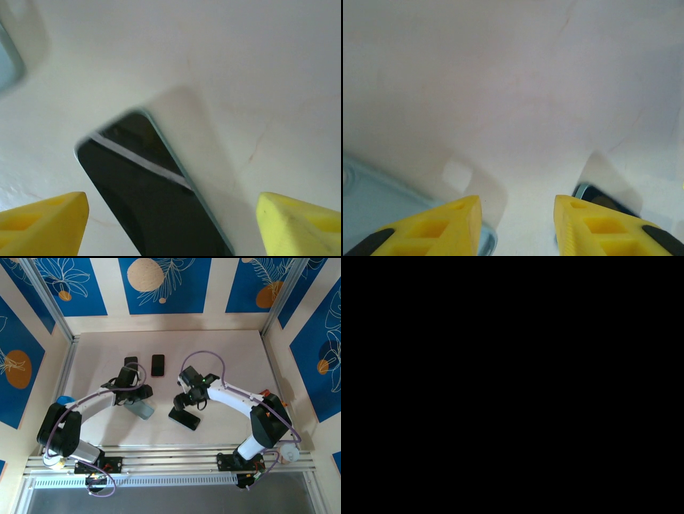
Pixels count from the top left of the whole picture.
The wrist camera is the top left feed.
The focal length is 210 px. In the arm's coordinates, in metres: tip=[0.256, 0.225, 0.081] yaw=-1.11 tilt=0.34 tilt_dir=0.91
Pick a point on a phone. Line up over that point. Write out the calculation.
Phone: at (150, 198)
Where the gripper would land: (186, 157)
Error right in the image: about -0.028 m
Error up in the image: about -0.033 m
Image right, in the arm's axes = (cos(yaw), sin(yaw)) = (cos(-1.11), sin(-1.11)) = (0.445, -0.896)
Image up, in the arm's axes = (-sin(yaw), cos(yaw)) = (0.896, 0.445)
Move = error right * image right + error up * image up = -0.028 * (0.445, -0.896) + (-0.033) * (0.896, 0.445) = (-0.042, 0.010) m
New position = tip + move = (0.256, 0.225) + (-0.042, 0.010) = (0.214, 0.235) m
Length of the move = sqrt((-0.042)^2 + 0.010^2) = 0.043 m
Lined up to begin with (within 0.02 m)? 0.043 >= 0.02, so no
